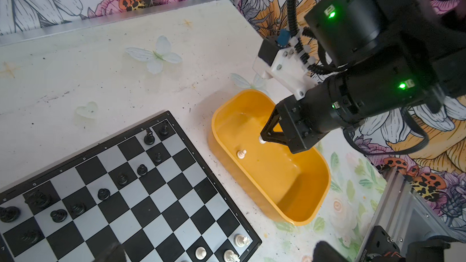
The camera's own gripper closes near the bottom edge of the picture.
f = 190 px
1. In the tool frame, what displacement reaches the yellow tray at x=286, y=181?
right: 14.6 cm, down: 16.9 cm, forward: 28.1 cm
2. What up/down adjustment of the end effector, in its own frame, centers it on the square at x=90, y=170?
down: 7.7 cm
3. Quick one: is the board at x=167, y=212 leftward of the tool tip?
yes
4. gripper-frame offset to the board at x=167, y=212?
left: 8.2 cm, down: 13.9 cm, forward: 16.8 cm
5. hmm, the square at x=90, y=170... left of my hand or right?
left
